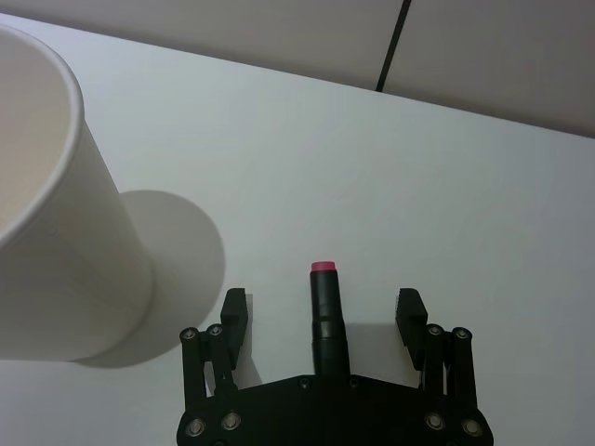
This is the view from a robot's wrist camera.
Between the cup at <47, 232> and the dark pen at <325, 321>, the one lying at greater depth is the dark pen.
